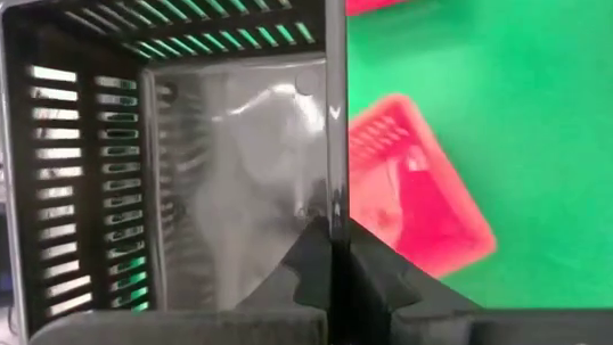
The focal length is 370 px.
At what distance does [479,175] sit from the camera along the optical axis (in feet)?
0.85

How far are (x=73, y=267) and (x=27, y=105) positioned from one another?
2.46 inches

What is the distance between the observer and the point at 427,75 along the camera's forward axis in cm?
28.6

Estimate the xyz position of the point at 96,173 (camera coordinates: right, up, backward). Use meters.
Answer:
(-0.087, 0.000, -0.151)

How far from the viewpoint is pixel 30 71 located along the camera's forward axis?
0.424 feet

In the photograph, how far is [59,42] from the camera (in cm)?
13.6

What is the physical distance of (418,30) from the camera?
0.29m

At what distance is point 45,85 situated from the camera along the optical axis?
13.4 cm

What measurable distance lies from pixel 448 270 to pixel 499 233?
0.142ft

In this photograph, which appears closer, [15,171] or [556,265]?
[15,171]

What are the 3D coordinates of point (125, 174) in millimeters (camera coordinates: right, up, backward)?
(-80, -1, -163)

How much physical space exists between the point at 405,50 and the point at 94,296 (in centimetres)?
26.8

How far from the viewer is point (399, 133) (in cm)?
27.3

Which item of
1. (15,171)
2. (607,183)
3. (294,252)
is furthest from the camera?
(607,183)

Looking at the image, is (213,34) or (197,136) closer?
(213,34)

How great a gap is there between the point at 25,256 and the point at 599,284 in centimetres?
29.3

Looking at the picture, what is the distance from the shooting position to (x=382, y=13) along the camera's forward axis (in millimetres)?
310

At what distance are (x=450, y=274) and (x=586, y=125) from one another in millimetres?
132

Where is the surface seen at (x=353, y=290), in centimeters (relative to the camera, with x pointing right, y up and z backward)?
(1.0, -2.6, -8.0)

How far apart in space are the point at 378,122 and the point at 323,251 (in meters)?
0.19

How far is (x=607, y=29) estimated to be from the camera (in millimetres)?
229

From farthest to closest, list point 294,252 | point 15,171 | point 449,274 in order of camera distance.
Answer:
point 449,274 > point 15,171 > point 294,252

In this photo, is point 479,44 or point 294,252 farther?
point 479,44
